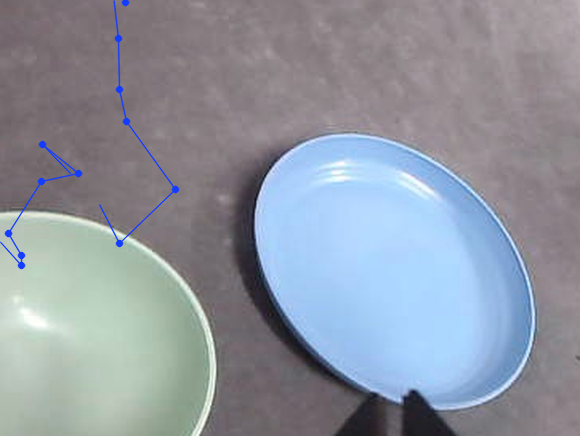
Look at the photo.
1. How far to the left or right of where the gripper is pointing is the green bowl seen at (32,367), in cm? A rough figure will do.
Left by 17 centimeters
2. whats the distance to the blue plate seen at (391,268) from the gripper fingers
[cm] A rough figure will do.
35 centimeters
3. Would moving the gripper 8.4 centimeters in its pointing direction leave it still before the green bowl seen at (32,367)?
Yes
